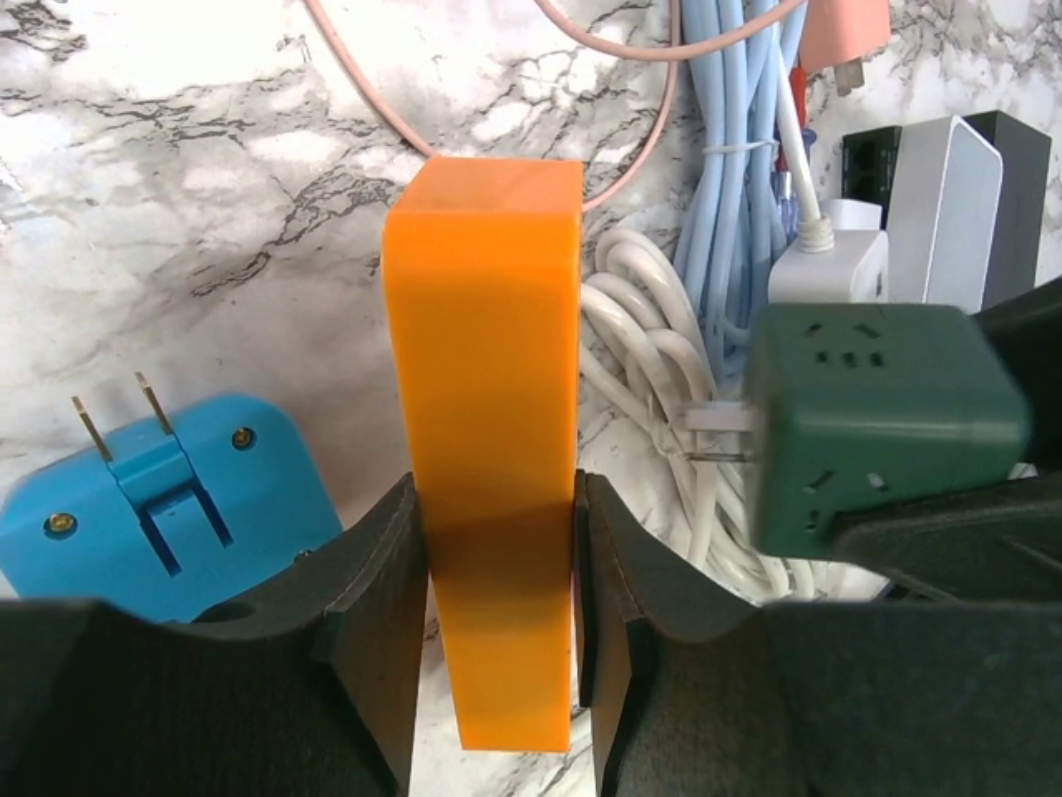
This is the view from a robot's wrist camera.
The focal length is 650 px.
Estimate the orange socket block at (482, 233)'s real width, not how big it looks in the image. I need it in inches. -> Around 1.2 inches.
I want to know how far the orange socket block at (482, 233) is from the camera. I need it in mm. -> Around 99 millimeters.
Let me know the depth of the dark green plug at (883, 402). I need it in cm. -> Around 14.9 centimeters.
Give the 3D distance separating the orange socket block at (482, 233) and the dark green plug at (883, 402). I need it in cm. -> Around 10.5 centimeters.
